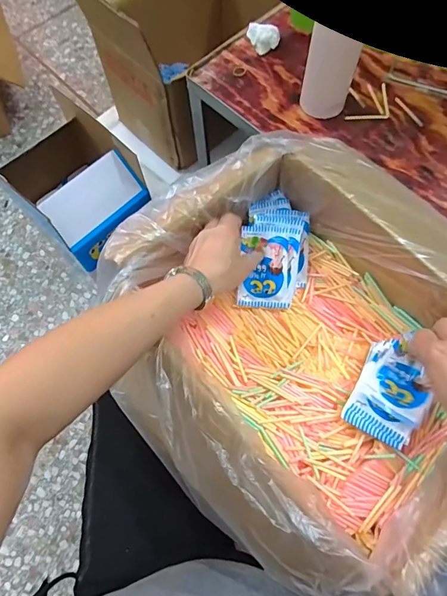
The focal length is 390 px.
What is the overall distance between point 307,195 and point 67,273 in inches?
35.94

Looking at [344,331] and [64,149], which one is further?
[64,149]

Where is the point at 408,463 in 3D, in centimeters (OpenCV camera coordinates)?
(20.6, 18.4, 43.7)

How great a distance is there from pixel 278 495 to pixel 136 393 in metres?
0.18

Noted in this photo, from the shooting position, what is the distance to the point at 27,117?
1.46m

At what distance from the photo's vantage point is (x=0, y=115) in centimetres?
139.2

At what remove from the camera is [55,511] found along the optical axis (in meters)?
0.97

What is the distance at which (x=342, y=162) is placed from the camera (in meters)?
0.49

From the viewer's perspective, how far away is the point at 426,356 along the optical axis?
40.1 cm

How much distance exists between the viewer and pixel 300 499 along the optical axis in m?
0.33

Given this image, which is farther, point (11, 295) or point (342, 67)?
point (11, 295)

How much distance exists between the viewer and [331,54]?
54.2 centimetres

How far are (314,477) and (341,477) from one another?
30 millimetres

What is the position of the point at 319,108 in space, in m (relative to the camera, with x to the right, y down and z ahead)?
(0.145, -0.286, 0.594)

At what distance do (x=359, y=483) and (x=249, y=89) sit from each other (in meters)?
0.59

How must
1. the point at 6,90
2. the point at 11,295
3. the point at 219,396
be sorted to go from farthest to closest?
the point at 6,90
the point at 11,295
the point at 219,396

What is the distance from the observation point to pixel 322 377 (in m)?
0.50

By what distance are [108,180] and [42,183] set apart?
7.12 inches

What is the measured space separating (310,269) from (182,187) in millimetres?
211

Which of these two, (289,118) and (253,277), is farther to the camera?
(289,118)

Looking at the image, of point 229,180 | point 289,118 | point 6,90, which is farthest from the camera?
point 6,90

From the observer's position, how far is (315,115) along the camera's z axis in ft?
1.98

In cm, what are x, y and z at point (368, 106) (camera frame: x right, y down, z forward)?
(22.6, -29.7, 61.1)
